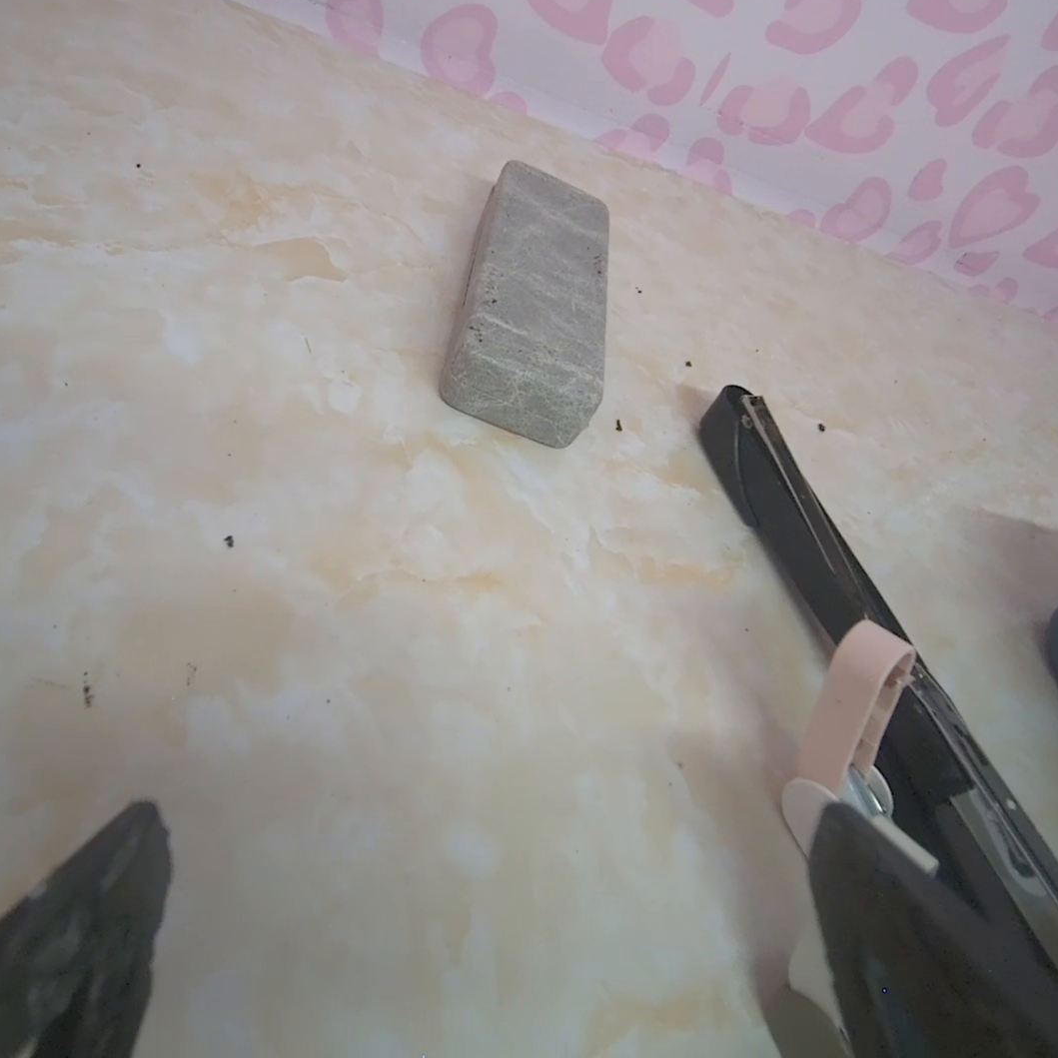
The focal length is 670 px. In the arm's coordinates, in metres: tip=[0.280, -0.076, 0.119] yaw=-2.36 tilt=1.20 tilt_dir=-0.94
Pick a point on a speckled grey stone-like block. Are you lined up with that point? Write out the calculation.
Speckled grey stone-like block: at (524, 369)
Going straight down, the gripper lands at: (319, 950)
Error right in the picture ≈ 0.050 m
Error up in the picture ≈ 0.183 m
Picture right, in the arm's axes = (cos(yaw), sin(yaw)) = (cos(-2.36), sin(-2.36)) = (-0.710, -0.704)
Picture up, in the arm's axes = (-sin(yaw), cos(yaw)) = (0.704, -0.710)
Move = error right * picture right + error up * picture up = 0.050 * (-0.710, -0.704) + 0.183 * (0.704, -0.710) = (0.093, -0.165) m
Goal = tip + move = (0.280, -0.076) + (0.093, -0.165) = (0.373, -0.241) m
Distance to move = sqrt(0.093^2 + (-0.165)^2) = 0.189 m
Lined up (within 0.02 m)? 0.189 >= 0.02, so no
